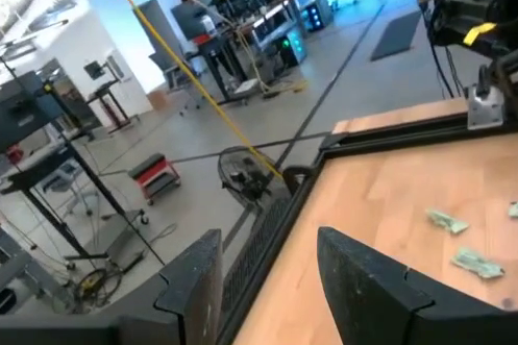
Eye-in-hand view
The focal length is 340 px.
Q: Relative to the hand, does the paper seen at (468, 260) fall on the left or right?
A: Right
Q: In this picture, how far from the camera is the paper seen at (468, 260), in metres?
A: ~0.419 metres
Q: In the wrist image, what vertical offset does the paper seen at (468, 260) have from the end effector's pointing axis, in metres?
A: Down by 0.182 metres
